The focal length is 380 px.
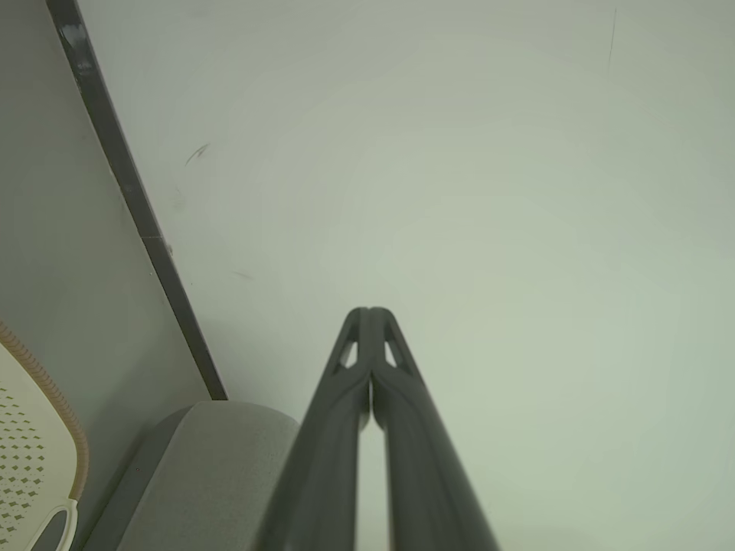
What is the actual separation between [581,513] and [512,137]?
1290 millimetres

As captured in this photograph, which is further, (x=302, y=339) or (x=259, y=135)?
(x=302, y=339)

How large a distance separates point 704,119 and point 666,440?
2.893 feet

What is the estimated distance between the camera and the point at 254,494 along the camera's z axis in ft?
2.042

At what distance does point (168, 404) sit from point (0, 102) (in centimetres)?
69.2

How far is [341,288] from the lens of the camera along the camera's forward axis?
0.845 meters

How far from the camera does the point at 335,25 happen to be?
1.917ft

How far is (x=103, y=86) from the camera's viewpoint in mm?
641

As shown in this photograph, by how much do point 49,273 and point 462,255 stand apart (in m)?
0.733

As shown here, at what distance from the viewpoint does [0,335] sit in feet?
1.162

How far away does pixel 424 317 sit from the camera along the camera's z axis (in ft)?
2.863

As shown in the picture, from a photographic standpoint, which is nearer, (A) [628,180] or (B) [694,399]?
(A) [628,180]

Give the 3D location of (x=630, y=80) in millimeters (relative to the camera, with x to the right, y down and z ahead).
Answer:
(436, -324, 589)

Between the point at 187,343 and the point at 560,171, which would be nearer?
the point at 560,171

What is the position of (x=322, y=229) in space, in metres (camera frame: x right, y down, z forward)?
(-0.092, -0.095, 0.772)

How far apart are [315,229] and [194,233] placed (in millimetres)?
259

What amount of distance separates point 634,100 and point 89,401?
3.590ft

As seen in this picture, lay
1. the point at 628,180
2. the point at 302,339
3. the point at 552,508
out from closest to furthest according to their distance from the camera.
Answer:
the point at 628,180 → the point at 302,339 → the point at 552,508

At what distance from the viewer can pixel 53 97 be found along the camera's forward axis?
58.9 centimetres

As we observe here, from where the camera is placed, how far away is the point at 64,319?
2.041ft

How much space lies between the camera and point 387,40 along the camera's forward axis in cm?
59.2

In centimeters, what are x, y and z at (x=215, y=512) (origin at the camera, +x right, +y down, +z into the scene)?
(-23.6, 36.9, 58.7)

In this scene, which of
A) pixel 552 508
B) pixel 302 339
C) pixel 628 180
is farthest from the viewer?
pixel 552 508
